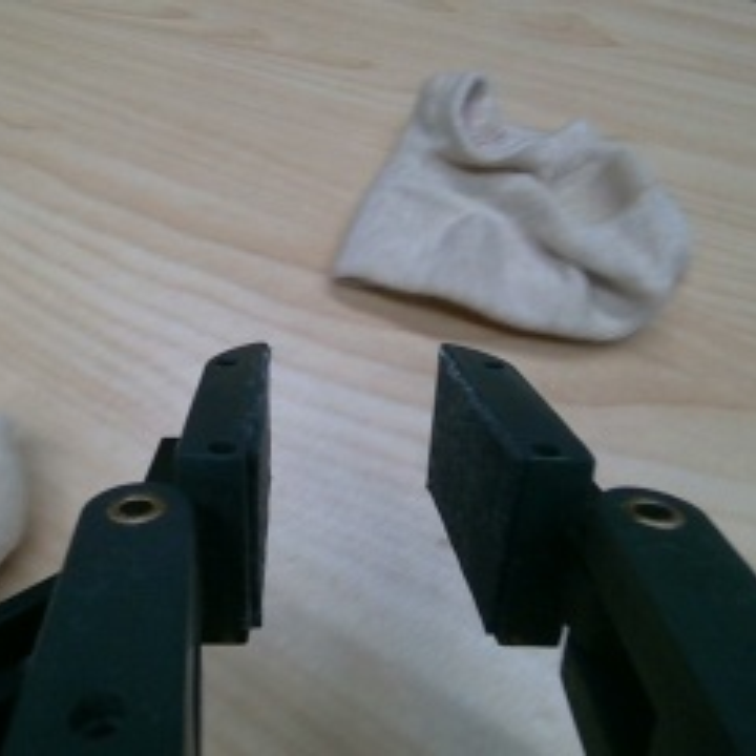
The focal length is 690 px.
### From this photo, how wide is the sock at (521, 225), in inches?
3.3 inches

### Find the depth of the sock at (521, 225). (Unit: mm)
189 millimetres

